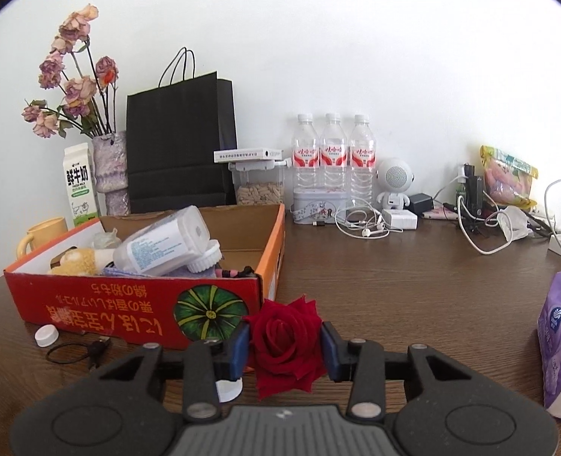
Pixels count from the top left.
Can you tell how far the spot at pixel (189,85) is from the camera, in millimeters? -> 532 millimeters.
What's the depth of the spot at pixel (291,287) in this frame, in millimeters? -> 311 millimeters.
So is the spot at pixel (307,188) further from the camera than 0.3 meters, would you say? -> Yes.
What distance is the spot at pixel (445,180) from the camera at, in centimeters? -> 61.4 centimeters.
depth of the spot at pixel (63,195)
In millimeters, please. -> 769 millimeters.
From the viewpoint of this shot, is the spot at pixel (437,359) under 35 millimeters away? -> No.
